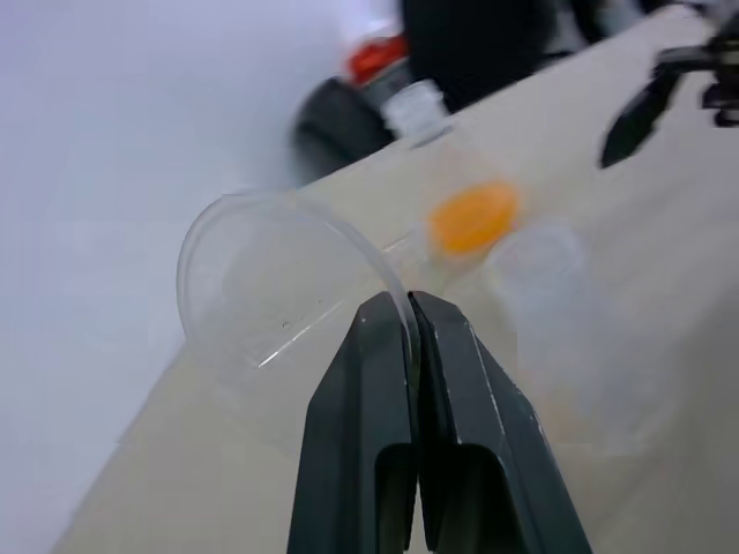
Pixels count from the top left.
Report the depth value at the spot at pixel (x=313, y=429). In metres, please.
about 0.063 m
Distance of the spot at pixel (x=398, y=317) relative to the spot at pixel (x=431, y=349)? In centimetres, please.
about 0.8 cm
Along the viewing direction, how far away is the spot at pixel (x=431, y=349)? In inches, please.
about 2.8 in
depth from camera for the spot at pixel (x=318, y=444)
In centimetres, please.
about 6.1 cm
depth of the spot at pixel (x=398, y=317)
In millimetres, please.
about 78 mm
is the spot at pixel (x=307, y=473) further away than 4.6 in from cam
no
